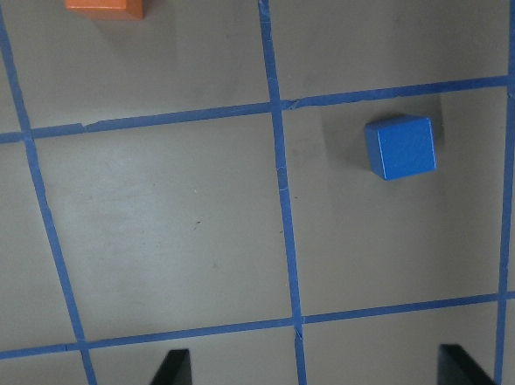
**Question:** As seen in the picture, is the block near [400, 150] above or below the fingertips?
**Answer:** above

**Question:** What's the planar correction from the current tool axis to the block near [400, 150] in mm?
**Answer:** 95 to the right, 88 up

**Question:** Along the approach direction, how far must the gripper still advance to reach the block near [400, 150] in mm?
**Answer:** 219

